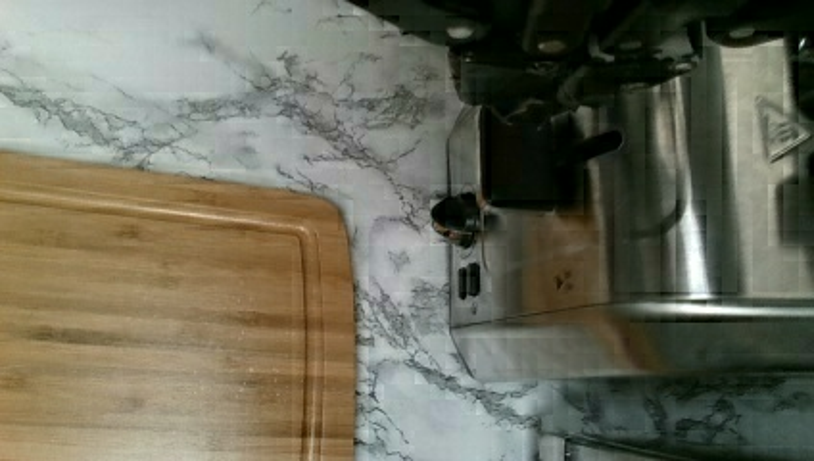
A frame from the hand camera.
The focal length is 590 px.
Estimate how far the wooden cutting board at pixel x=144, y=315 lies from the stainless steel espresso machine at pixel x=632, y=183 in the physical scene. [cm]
22.8 centimeters.

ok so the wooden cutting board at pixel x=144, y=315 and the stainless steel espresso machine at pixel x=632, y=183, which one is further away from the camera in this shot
The wooden cutting board.

